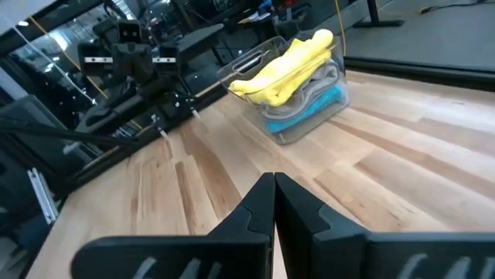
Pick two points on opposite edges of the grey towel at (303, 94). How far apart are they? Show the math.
Real size ≈ 14.1 cm
Edge pixels: (266, 119), (338, 71)
Size in pixels = sqrt((338 - 266)^2 + (119 - 71)^2) = 87 px
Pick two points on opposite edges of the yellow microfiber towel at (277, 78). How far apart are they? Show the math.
Real size ≈ 15.2 cm
Edge pixels: (249, 98), (329, 43)
Size in pixels = sqrt((329 - 249)^2 + (98 - 43)^2) = 97 px
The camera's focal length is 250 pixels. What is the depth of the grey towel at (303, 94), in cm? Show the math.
Distance from the camera = focal length * real size / size in pixels = 250 * 14.1 / 87 = 40.5 cm
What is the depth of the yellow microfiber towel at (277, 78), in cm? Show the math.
Distance from the camera = focal length * real size / size in pixels = 250 * 15.2 / 97 = 39.2 cm
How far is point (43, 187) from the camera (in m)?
0.622
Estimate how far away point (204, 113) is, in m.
0.687
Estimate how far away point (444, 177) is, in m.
0.241
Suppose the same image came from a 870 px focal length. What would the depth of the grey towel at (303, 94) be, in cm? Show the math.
Distance from the camera = focal length * real size / size in pixels = 870 * 14.1 / 87 = 141.0 cm
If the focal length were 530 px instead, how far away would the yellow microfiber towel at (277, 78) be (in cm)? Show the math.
Distance from the camera = focal length * real size / size in pixels = 530 * 15.2 / 97 = 83.1 cm
